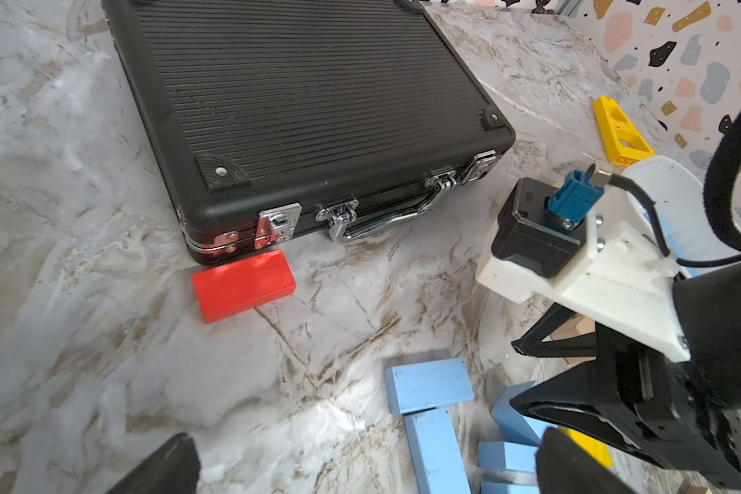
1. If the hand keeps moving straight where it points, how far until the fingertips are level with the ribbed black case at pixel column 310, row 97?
Around 20.9 cm forward.
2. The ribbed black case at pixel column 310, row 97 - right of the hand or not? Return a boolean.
false
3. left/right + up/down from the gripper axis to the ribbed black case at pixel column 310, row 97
Go 4.2 cm left and 7.1 cm up.
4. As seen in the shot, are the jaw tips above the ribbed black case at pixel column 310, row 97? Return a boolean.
False.
